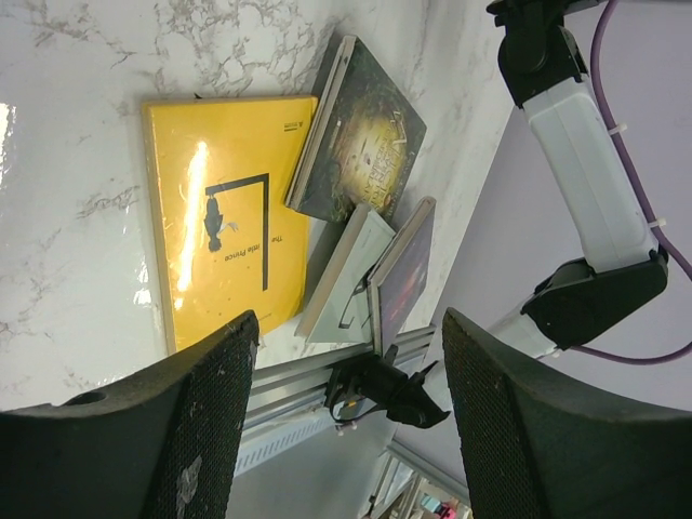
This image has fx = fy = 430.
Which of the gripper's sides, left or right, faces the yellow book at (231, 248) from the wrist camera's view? Left.
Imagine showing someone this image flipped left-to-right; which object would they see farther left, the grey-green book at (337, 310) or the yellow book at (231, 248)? The grey-green book.
